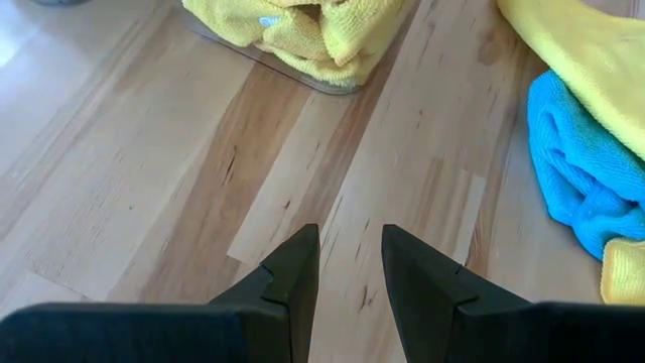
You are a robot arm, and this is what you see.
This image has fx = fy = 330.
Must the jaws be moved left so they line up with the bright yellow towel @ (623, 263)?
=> no
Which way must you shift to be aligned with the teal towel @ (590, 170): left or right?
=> right
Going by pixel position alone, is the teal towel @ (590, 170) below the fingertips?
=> no
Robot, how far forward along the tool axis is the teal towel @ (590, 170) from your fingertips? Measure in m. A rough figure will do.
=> approximately 0.09 m
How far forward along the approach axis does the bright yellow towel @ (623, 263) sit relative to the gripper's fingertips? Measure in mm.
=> approximately 64 mm
